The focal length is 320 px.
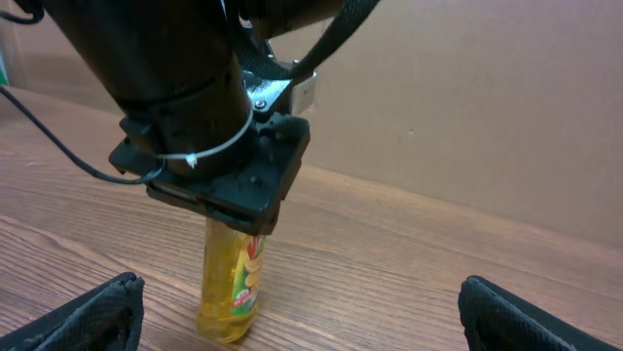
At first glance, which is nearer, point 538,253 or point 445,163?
point 538,253

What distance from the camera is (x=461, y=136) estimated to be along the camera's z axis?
561 mm

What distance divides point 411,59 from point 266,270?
0.42 m

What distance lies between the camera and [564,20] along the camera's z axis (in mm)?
465

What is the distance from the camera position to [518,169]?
55.6cm

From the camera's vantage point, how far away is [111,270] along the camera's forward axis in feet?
1.06

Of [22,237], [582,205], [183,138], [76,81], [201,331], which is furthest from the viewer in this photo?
[76,81]

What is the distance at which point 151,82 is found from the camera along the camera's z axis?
4.44 inches

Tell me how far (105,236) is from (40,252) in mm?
59

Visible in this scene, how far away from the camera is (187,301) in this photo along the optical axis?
1.002ft

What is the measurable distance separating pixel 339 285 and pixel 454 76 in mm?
396

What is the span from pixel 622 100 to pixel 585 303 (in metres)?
0.32

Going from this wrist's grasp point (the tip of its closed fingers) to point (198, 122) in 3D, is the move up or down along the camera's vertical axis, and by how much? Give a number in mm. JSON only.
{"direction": "up", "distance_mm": 57}

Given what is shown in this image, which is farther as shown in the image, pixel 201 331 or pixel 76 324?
pixel 201 331

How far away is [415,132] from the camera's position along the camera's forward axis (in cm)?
57.9

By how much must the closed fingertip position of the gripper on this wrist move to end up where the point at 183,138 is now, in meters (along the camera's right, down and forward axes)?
(-0.054, -0.050, 0.041)

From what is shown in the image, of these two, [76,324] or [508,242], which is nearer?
[76,324]

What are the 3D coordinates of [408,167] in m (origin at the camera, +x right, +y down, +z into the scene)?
(0.192, -0.013, 0.606)

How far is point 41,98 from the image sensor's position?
75.1 centimetres

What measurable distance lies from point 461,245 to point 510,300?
0.45 meters

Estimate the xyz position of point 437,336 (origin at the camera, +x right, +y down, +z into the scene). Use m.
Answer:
(0.131, 0.165, 0.318)

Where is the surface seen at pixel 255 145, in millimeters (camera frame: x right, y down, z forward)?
(-29, -15, 172)

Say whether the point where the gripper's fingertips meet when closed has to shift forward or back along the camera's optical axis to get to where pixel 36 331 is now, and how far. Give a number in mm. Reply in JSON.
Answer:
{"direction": "back", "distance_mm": 33}

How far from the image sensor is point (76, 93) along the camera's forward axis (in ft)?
2.56

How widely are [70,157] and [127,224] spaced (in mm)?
191

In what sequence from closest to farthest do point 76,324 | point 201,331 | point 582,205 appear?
1. point 76,324
2. point 201,331
3. point 582,205

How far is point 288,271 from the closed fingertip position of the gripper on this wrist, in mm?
283
